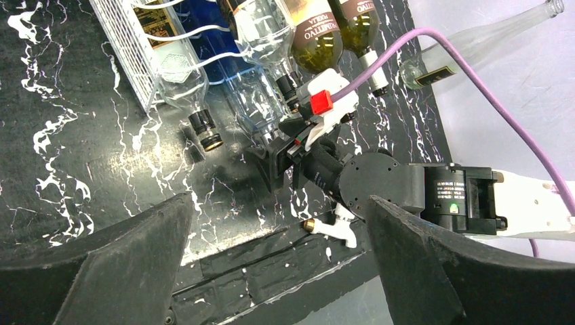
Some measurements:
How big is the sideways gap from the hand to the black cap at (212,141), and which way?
That's 9.3 centimeters left.
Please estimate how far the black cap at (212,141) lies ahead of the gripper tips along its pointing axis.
Close to 19.8 centimeters.
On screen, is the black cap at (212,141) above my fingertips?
Yes.
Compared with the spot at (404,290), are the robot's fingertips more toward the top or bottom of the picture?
The robot's fingertips are closer to the top edge than the spot at (404,290).
